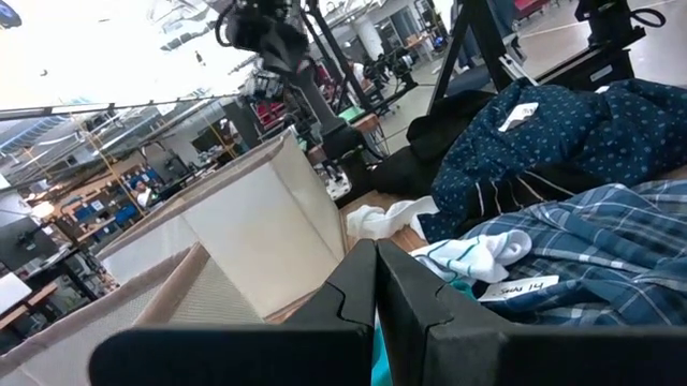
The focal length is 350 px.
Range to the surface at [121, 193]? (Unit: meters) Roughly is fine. 4.60 m
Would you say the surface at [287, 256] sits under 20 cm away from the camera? no
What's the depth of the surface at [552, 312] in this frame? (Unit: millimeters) 205 mm
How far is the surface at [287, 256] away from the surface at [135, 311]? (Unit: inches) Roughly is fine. 11 in
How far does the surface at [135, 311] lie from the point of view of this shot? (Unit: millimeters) 197 mm
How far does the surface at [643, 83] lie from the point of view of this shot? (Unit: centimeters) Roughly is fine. 37 cm
